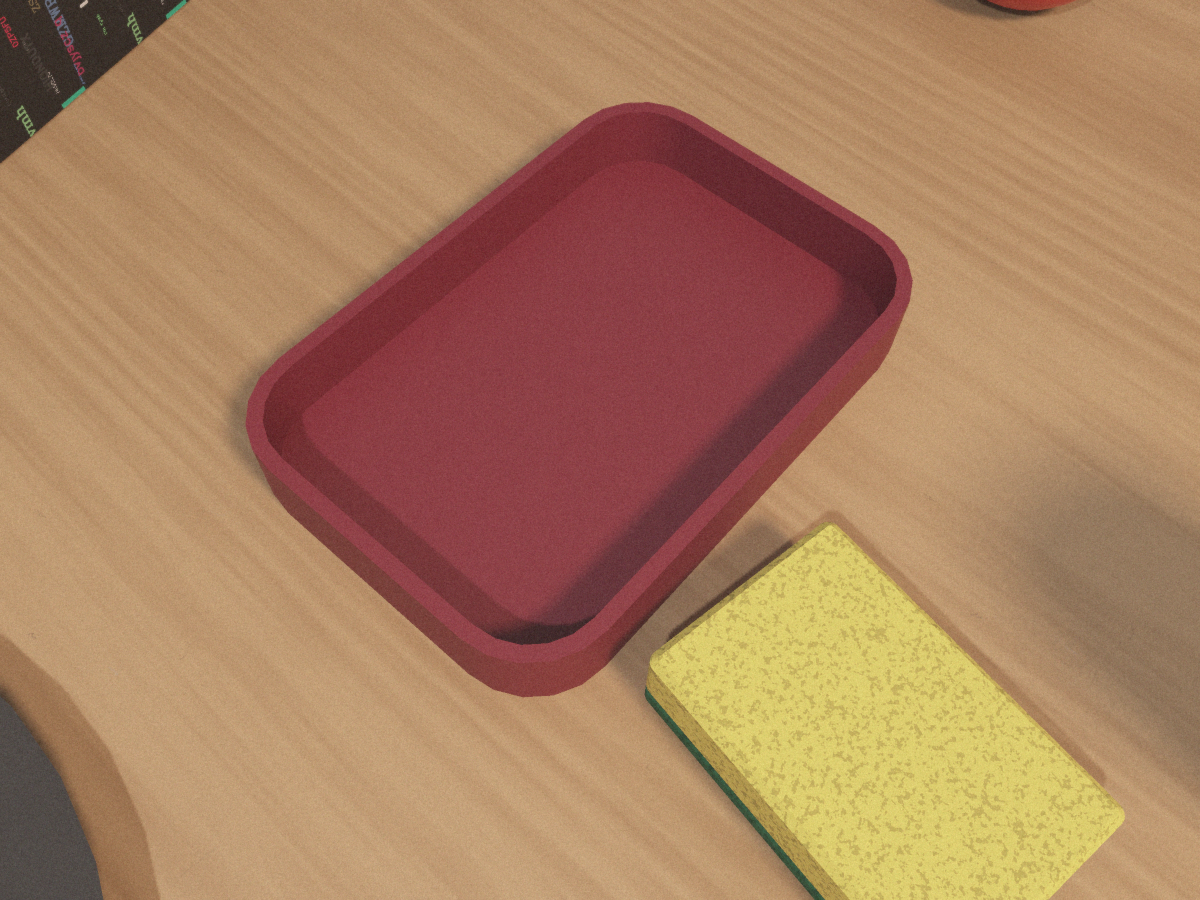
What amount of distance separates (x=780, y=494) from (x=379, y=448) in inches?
4.30

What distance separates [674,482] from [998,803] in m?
0.11

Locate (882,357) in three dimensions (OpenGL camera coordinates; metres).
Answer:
(0.080, 0.026, -0.318)

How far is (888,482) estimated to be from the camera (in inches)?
11.95

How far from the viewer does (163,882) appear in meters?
0.25

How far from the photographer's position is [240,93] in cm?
37.8

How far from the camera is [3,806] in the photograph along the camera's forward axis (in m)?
0.24

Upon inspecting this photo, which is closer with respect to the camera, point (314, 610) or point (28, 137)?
point (314, 610)

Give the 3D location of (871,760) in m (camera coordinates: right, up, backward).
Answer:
(0.058, -0.067, -0.239)

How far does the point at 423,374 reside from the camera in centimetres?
31.6

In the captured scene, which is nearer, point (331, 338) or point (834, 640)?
point (834, 640)

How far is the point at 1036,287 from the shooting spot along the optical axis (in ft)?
1.11

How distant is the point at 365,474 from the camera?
298mm

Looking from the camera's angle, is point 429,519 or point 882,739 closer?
point 882,739

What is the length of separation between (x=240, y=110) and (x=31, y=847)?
0.24m

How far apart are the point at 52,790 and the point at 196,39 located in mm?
265

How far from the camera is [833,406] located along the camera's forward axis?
0.30 m
